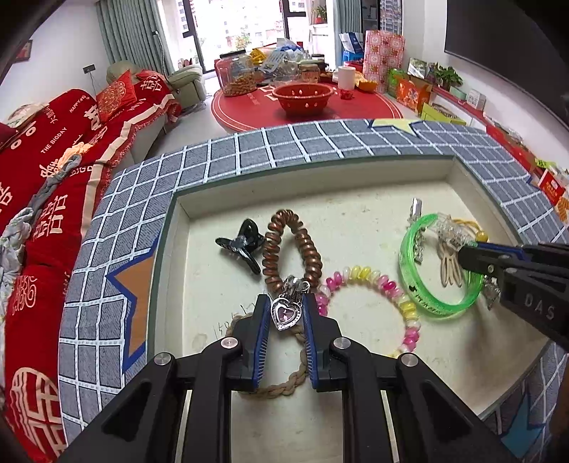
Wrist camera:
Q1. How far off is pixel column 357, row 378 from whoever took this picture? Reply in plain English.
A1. Seen from the camera, pixel column 357, row 378 lies at a depth of 5.5 cm.

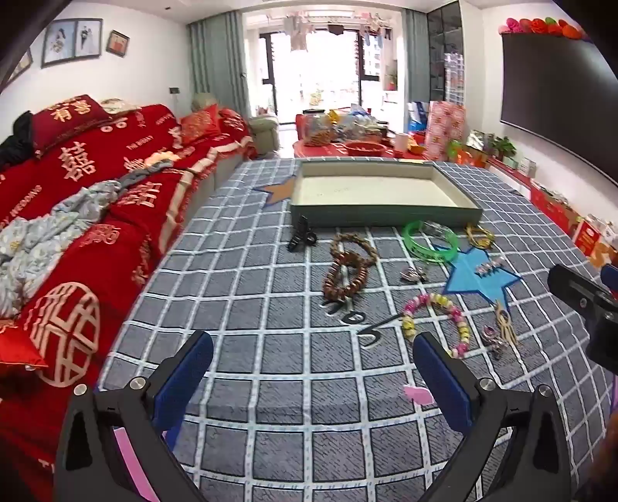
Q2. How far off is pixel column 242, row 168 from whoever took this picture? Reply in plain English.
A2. Seen from the camera, pixel column 242, row 168 lies at a depth of 56.1 cm.

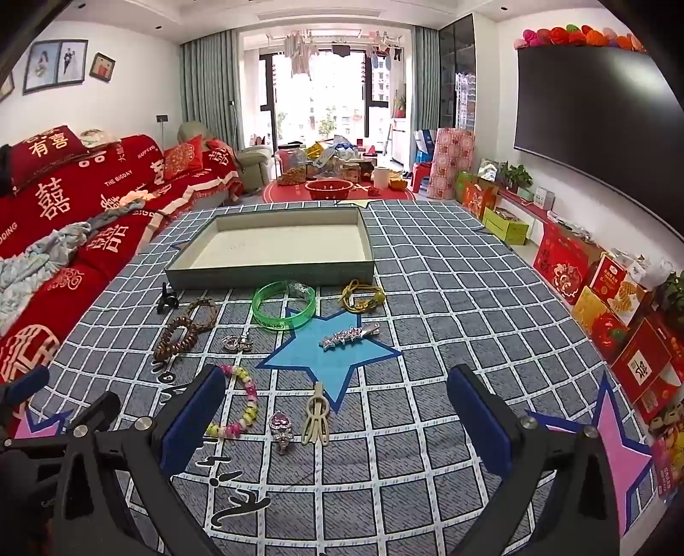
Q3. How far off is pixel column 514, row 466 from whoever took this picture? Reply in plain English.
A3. Seen from the camera, pixel column 514, row 466 lies at a depth of 4.6 cm.

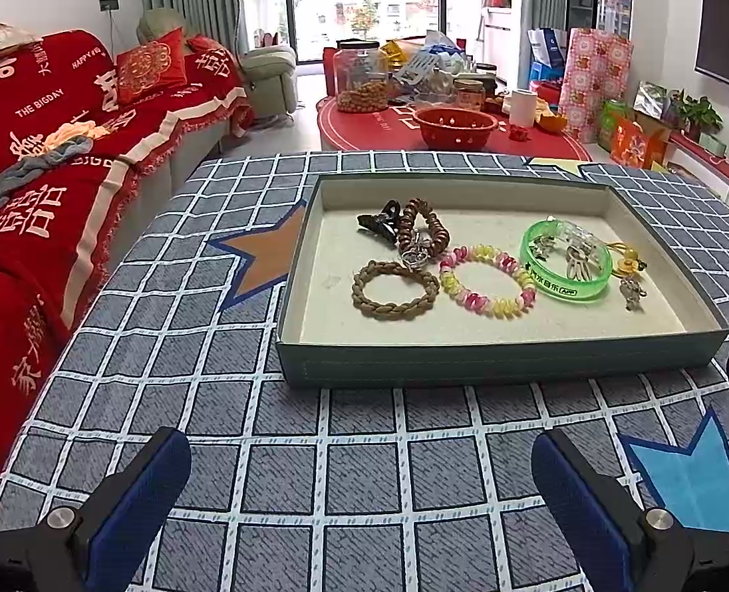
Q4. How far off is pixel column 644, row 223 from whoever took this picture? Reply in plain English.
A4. Seen from the camera, pixel column 644, row 223 lies at a depth of 29.8 cm.

